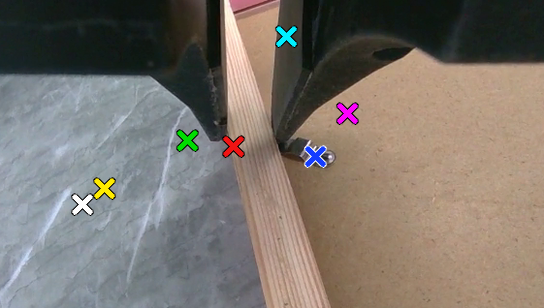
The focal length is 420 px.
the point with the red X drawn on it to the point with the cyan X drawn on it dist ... 2 in
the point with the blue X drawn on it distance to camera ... 6 in
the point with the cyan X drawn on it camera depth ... 4 in
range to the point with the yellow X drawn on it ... 7 in
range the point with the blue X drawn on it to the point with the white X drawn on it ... 4 in
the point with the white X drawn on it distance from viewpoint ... 7 in
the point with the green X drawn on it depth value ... 7 in
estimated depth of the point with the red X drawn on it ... 6 in
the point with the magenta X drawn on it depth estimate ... 7 in
